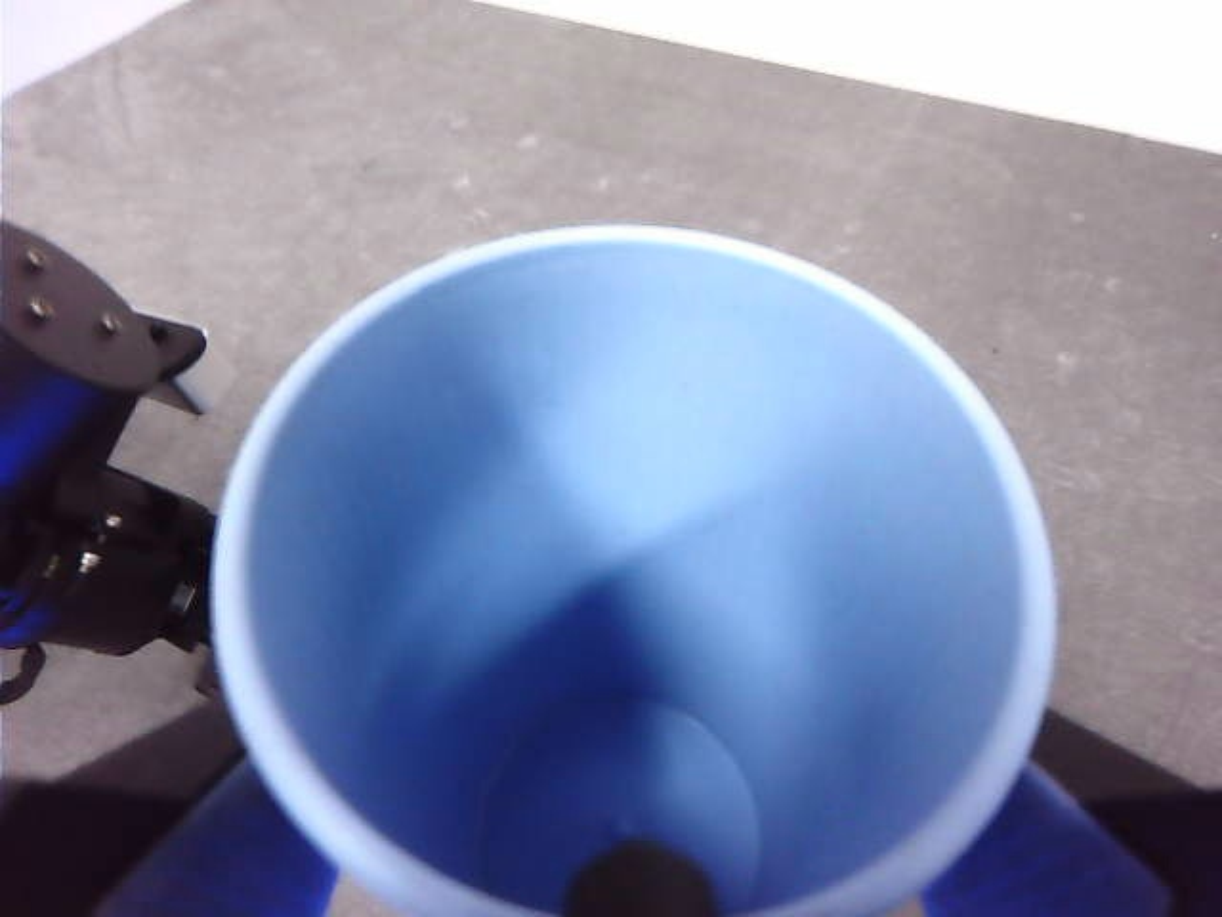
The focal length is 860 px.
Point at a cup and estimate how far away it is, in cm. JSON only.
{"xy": [625, 535], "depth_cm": 12.7}
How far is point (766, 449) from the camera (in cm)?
11.0
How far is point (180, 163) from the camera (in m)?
0.652
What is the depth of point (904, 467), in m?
0.093
